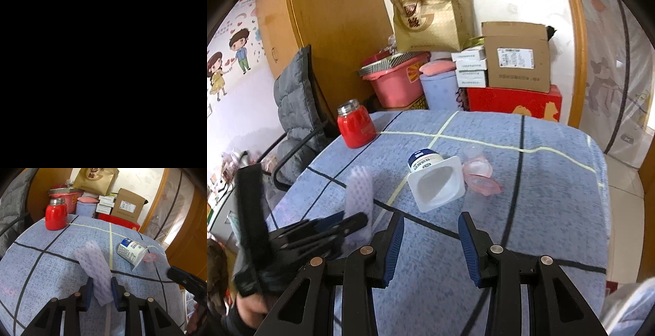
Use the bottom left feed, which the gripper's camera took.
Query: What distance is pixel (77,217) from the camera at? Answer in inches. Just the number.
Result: 12.1
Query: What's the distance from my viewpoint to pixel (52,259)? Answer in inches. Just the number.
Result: 5.5
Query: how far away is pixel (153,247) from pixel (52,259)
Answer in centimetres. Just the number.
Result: 36.9
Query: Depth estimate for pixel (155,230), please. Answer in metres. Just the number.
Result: 1.028
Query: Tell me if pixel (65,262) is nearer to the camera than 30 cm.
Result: Yes
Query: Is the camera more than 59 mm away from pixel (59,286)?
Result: Yes
